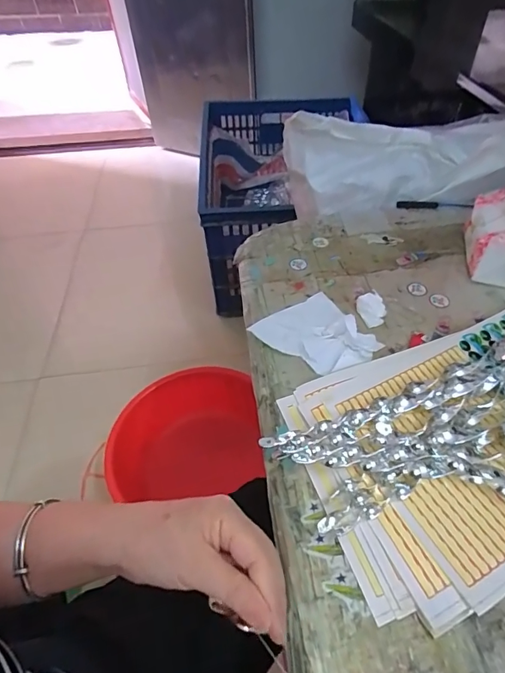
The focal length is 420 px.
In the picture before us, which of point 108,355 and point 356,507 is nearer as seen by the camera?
point 356,507

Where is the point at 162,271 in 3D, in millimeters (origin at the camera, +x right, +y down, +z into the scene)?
(-416, -307, 1973)

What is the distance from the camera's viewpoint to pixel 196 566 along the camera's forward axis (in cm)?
28.3

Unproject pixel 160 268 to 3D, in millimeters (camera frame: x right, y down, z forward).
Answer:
(-423, -322, 1972)

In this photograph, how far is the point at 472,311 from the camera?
556mm

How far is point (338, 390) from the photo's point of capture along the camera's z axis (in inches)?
18.50

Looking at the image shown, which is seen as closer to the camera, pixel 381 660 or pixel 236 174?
pixel 381 660

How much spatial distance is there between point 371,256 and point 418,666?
1.621ft

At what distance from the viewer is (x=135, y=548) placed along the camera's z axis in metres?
0.28

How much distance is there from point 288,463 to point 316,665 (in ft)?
0.51

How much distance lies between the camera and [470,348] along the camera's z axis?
498mm

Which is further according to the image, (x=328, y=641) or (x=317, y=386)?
(x=317, y=386)

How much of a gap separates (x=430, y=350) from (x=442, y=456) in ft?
0.52

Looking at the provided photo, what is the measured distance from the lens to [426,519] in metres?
0.38

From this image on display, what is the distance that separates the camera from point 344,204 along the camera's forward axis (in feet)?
2.39

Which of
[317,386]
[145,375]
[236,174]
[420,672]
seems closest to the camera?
[420,672]

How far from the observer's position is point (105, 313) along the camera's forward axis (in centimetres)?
200.4

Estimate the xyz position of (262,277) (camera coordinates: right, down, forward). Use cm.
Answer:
(1.6, -8.9, 62.0)

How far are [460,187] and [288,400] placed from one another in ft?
1.70

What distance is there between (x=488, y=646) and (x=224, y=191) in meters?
1.96

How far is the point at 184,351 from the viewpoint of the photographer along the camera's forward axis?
6.722 feet

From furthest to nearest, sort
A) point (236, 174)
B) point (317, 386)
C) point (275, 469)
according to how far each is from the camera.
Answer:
point (236, 174)
point (317, 386)
point (275, 469)

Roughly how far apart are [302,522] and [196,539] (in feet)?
0.46
